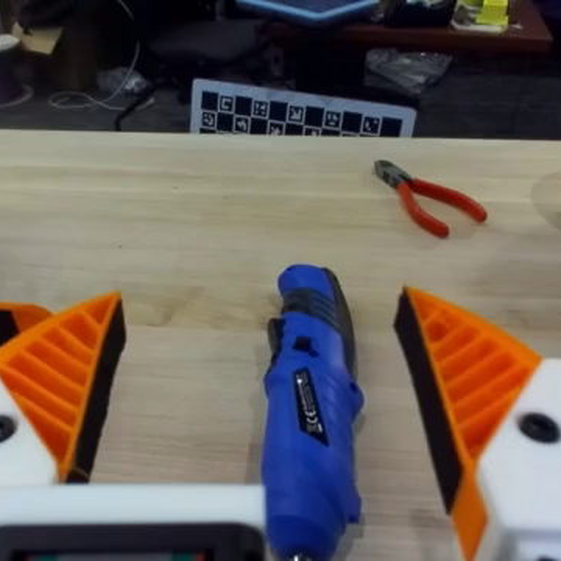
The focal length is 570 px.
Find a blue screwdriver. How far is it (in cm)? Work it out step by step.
Location: (314, 391)
Edges: (268, 412), (356, 414)
Size in pixels = sqrt((356 - 268)^2 + (414 - 412)^2) = 88 px
Real size: about 4.9 cm
Depth = focal length * real size / size in pixels = 570 * 4.9 / 88 = 31.7 cm
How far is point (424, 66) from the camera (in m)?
3.299
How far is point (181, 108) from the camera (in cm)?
298.4
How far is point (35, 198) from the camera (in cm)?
54.6
